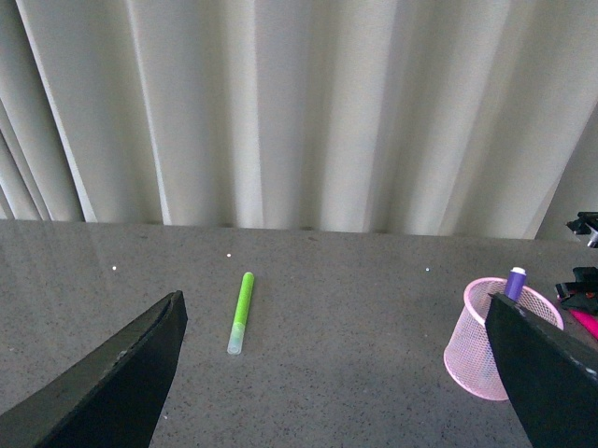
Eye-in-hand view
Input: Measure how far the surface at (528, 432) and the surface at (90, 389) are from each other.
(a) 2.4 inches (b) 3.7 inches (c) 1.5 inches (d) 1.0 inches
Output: b
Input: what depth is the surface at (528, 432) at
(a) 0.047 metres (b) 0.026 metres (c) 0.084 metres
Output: c
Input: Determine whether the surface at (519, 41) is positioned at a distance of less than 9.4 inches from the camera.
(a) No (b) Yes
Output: a
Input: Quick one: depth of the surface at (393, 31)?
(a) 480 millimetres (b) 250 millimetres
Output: a
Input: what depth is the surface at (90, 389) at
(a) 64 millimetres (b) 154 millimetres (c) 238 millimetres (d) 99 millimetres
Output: a
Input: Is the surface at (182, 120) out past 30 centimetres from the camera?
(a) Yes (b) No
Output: a
